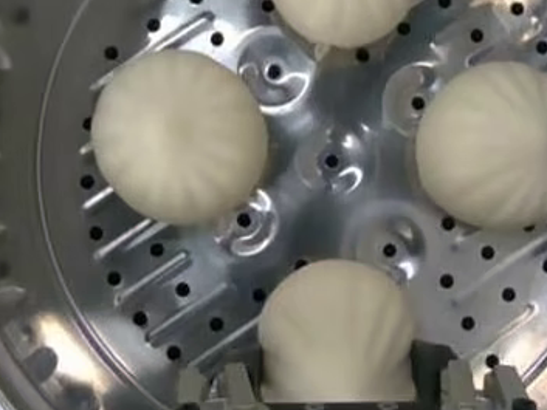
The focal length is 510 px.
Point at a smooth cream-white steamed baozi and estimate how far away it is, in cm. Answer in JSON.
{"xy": [502, 152], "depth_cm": 19.6}
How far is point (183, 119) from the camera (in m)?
0.201
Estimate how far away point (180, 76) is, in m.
0.204
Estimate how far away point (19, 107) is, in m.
0.224
